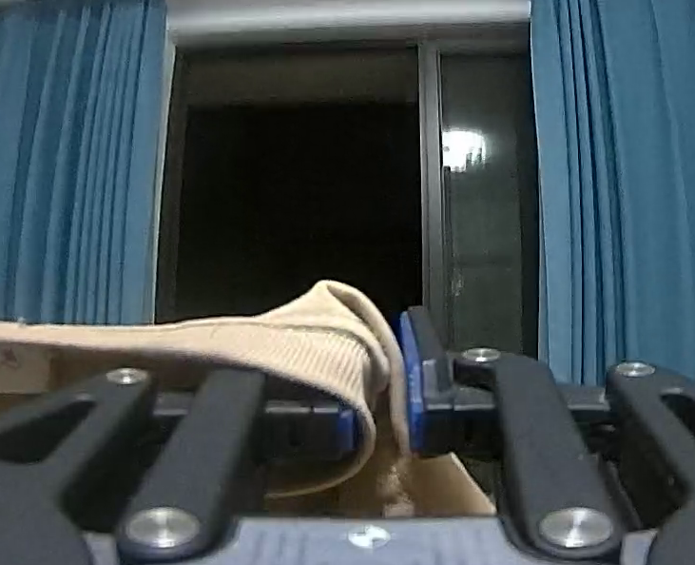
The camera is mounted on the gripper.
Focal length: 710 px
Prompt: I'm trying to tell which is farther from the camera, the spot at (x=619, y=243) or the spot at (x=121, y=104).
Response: spot at (x=121, y=104)

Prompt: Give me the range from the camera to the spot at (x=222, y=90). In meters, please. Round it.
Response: 2.2

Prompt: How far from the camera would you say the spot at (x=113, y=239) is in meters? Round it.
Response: 2.0

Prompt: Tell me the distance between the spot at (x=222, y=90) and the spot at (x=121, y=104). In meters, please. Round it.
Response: 0.4

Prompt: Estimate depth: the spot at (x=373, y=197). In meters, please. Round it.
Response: 2.1

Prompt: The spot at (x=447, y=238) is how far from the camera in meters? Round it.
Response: 2.0

